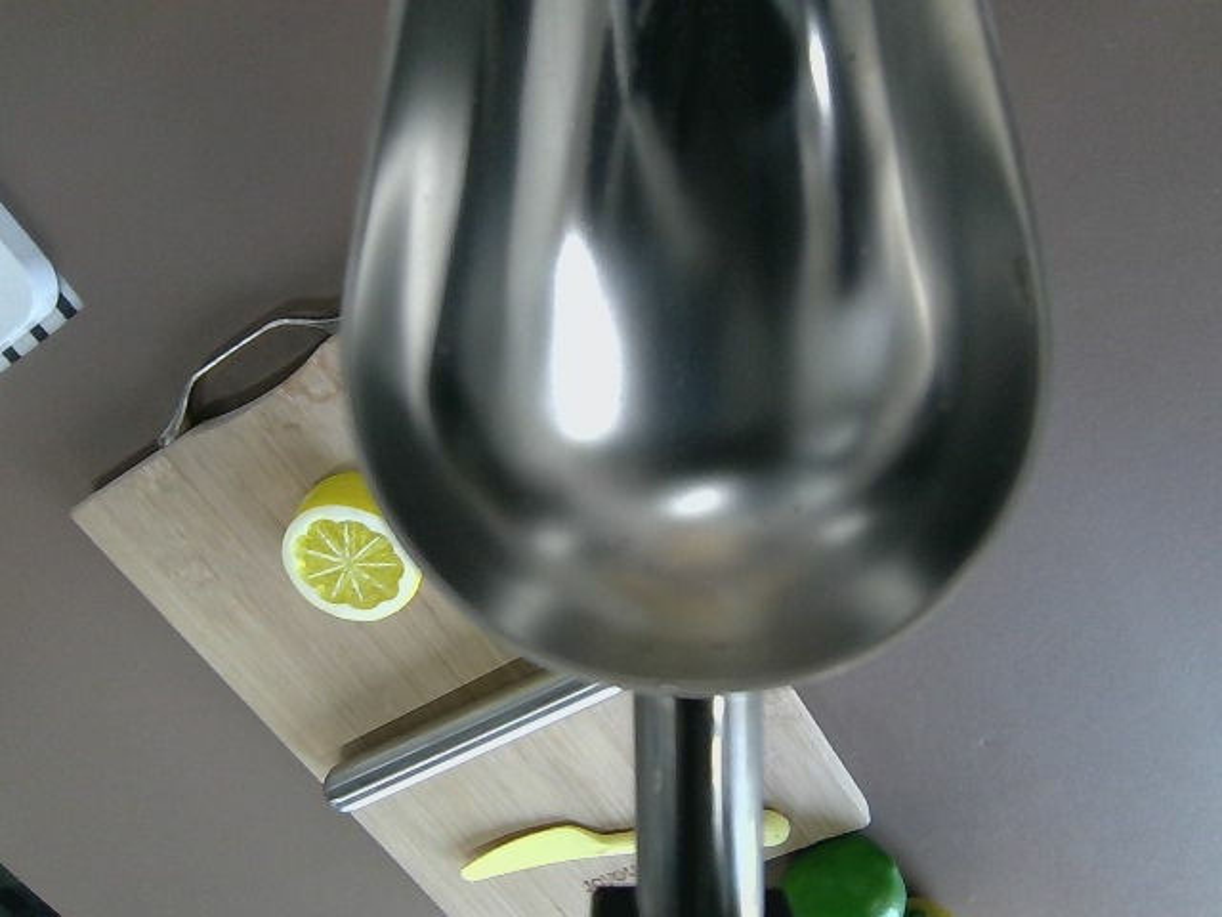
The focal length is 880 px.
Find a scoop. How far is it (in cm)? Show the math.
Position in the image: (694, 295)
Endpoints: (363, 458), (1022, 458)
Size in pixels = 1022 - 363 = 659 px
Physical size: about 9.9 cm
Depth = focal length * physical size / size in pixels = 880 * 9.9 / 659 = 13.2 cm
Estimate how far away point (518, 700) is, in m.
0.392
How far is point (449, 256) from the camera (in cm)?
12.7
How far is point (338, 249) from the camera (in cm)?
35.3
